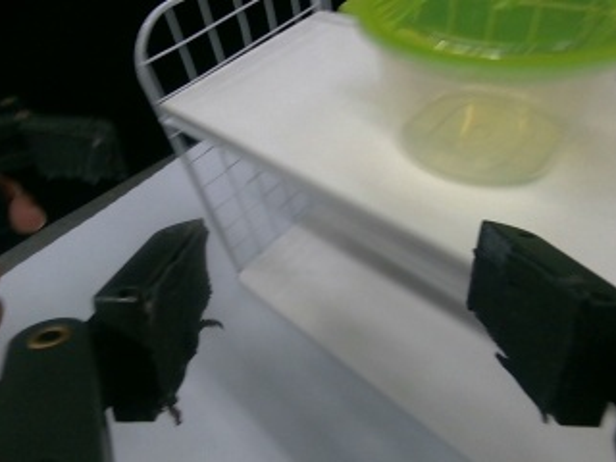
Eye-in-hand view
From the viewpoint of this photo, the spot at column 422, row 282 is 0.364m away.
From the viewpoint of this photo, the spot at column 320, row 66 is 0.266m away.
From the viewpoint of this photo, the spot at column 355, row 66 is 0.259m away.
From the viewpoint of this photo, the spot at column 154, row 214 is 0.494m away.
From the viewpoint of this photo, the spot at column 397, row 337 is 0.334m away.
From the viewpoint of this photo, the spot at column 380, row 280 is 0.372m away.
